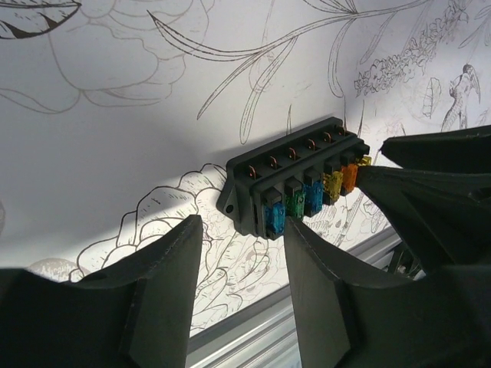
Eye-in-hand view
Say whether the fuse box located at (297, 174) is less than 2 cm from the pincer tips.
Nope

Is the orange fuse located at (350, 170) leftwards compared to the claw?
Nope

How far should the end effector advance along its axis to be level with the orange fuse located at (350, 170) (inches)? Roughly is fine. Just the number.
2

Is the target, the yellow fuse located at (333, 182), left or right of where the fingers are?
right

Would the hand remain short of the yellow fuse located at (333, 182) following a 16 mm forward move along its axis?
Yep

